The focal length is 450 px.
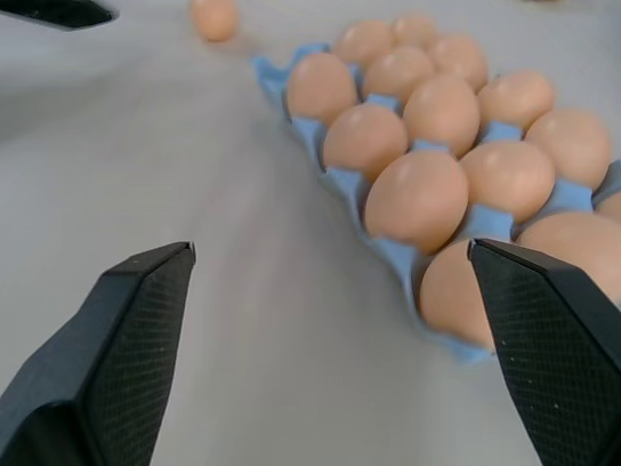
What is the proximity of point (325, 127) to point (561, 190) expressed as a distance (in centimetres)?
12.6

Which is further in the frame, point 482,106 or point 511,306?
point 482,106

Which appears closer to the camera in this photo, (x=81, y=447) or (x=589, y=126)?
(x=81, y=447)

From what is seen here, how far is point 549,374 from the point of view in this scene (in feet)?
0.24

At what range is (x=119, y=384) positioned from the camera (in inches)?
2.51

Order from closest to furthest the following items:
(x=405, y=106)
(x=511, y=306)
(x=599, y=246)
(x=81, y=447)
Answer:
1. (x=81, y=447)
2. (x=511, y=306)
3. (x=599, y=246)
4. (x=405, y=106)

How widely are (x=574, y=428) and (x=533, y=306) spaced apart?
0.02 meters

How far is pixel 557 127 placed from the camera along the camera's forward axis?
0.24 m

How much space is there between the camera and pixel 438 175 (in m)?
0.20

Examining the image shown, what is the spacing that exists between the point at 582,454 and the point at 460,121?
203 mm

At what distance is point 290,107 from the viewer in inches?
10.48

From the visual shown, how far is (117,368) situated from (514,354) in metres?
0.07

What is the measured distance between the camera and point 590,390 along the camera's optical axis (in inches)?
2.48

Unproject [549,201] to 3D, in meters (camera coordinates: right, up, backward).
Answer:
(0.115, 0.015, -0.217)

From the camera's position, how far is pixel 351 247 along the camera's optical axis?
230 millimetres

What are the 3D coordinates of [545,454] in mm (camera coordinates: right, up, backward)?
(38, -36, -73)

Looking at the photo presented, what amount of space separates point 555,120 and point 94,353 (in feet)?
0.83

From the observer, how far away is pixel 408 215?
0.20 metres

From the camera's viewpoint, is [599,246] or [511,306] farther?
[599,246]

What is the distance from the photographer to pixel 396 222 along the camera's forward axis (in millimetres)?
201

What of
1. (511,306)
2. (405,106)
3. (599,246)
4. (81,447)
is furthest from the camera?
(405,106)

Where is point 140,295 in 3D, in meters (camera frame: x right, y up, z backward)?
(-0.027, -0.010, -0.072)

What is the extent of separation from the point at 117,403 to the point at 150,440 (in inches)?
0.63
